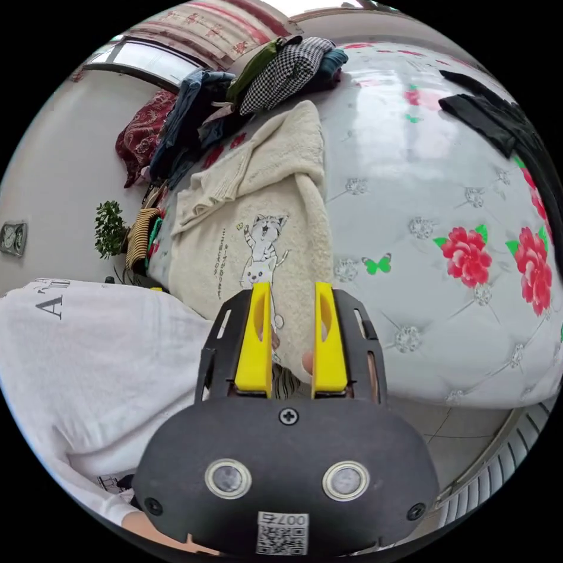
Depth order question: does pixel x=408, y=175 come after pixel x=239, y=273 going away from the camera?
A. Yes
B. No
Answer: B
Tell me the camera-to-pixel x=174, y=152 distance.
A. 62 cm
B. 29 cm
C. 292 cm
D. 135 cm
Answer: A
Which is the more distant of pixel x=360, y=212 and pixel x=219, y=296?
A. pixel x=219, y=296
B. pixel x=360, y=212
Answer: A
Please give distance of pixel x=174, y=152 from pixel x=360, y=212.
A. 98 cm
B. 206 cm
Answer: A
